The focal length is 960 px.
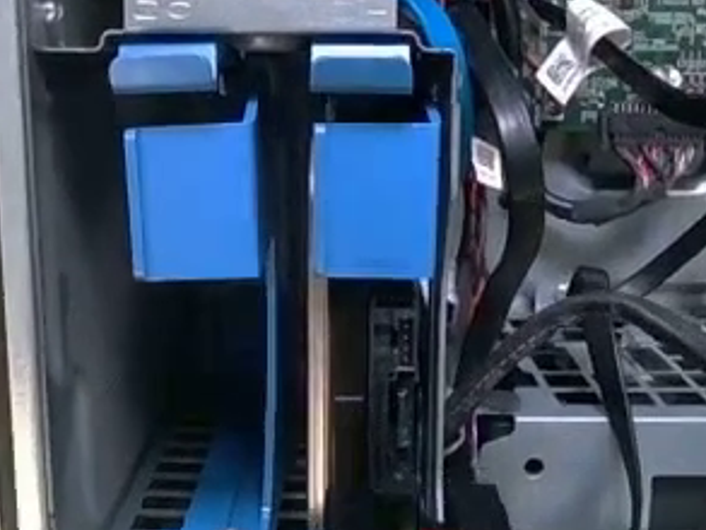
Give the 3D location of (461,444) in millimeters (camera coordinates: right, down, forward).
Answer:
(25, 42, 226)

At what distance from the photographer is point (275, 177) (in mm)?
167

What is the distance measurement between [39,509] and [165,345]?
0.385 ft

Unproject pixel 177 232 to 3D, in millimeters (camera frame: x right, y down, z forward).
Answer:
(-29, -5, 158)

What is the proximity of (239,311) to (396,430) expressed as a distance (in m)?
0.146

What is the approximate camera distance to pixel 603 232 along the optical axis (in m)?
0.306

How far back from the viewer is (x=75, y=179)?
6.97 inches

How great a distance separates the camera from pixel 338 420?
0.172 m

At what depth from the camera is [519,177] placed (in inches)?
7.45

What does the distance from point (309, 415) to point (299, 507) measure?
0.046 metres

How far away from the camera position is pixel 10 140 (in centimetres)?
14.3

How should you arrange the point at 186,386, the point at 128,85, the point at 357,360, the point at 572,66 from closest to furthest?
the point at 128,85
the point at 357,360
the point at 572,66
the point at 186,386

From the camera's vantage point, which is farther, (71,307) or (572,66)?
(572,66)

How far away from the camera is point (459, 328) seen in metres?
0.218

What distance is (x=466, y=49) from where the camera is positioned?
0.647 feet

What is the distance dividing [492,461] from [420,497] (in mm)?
60

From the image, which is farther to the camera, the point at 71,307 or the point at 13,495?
the point at 71,307

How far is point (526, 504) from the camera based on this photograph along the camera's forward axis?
23.2 centimetres

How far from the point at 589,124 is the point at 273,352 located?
0.142 metres

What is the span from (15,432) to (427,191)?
7.7 centimetres

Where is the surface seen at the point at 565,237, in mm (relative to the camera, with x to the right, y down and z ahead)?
(68, -9, 307)

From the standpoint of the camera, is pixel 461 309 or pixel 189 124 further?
pixel 461 309

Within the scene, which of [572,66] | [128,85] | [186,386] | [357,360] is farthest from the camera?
[186,386]
